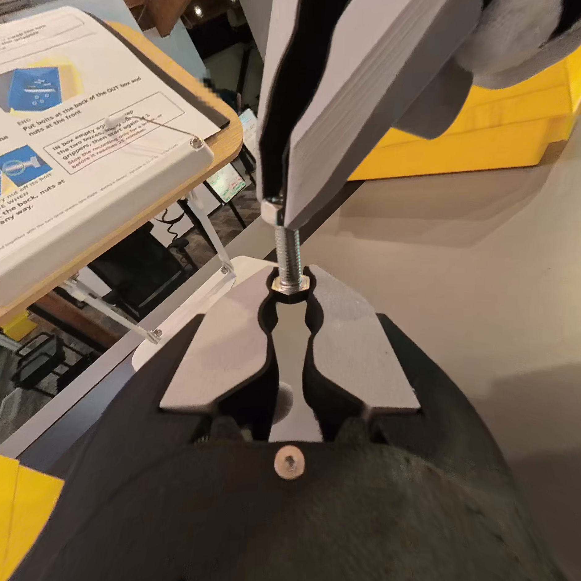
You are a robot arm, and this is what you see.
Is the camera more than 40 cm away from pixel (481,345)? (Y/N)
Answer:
N
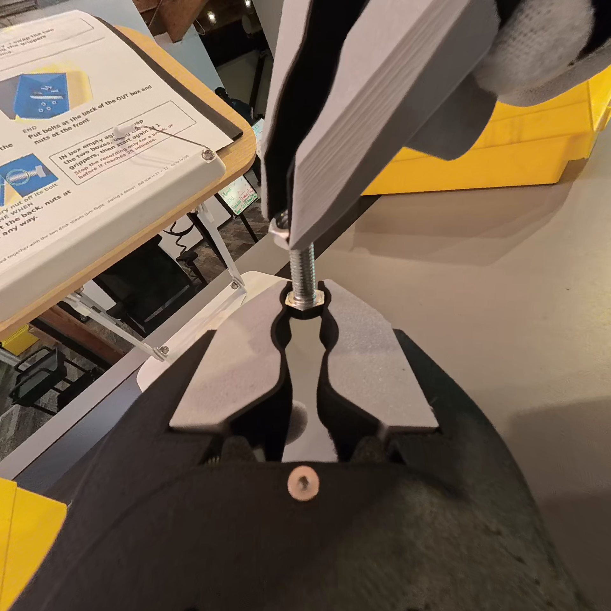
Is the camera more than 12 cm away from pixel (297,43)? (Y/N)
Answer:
N
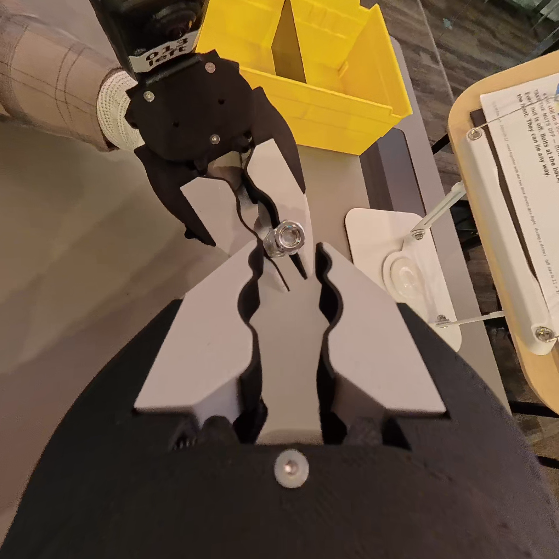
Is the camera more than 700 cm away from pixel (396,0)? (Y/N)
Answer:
N
